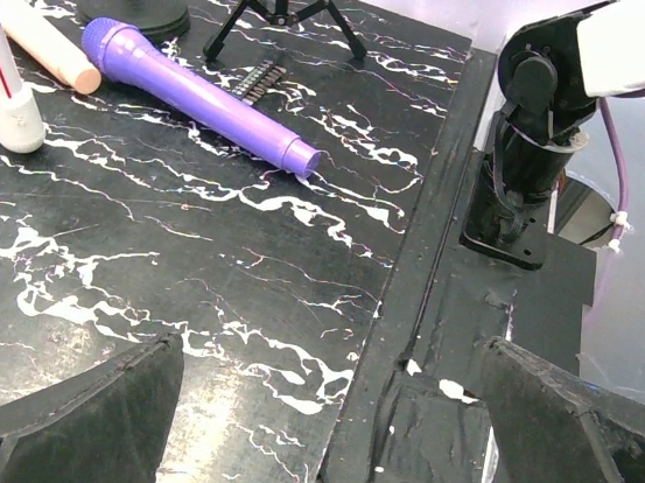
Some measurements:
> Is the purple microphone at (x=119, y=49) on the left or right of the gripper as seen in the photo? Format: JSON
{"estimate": "left"}
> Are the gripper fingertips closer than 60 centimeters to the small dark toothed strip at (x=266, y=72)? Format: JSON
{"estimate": true}
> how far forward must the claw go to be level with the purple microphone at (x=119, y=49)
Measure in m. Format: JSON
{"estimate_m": 0.340}
